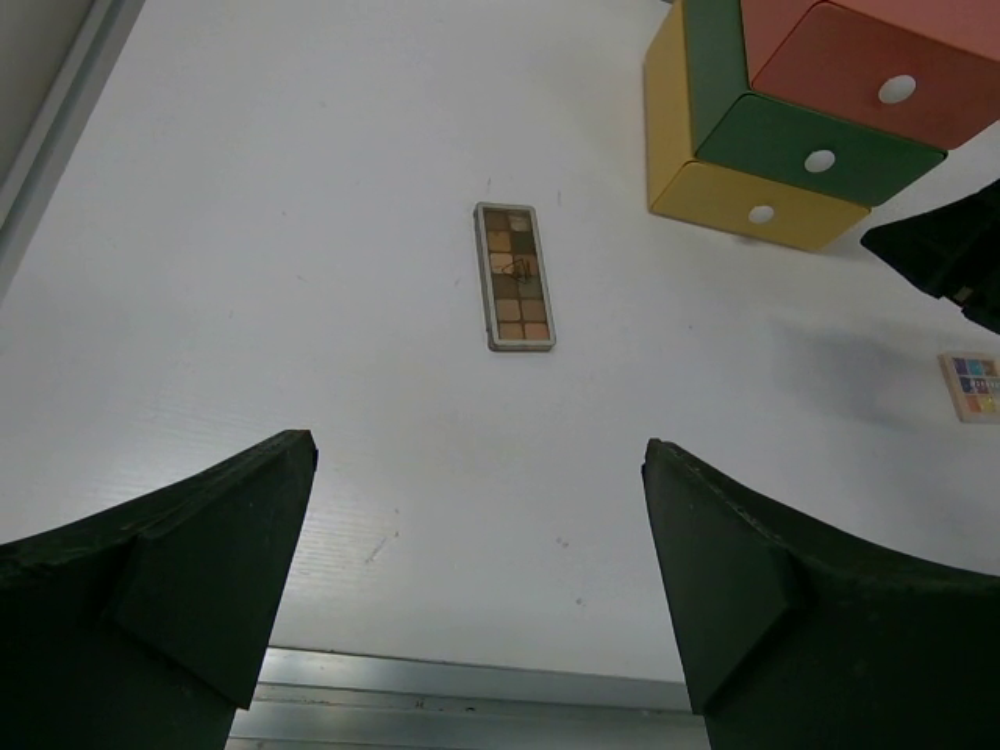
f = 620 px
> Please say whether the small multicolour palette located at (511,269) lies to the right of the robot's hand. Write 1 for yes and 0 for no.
1
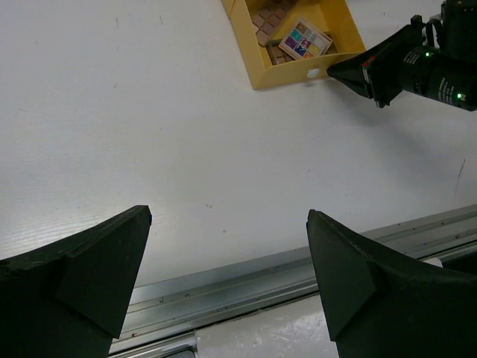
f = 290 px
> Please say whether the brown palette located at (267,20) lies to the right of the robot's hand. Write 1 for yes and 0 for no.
1
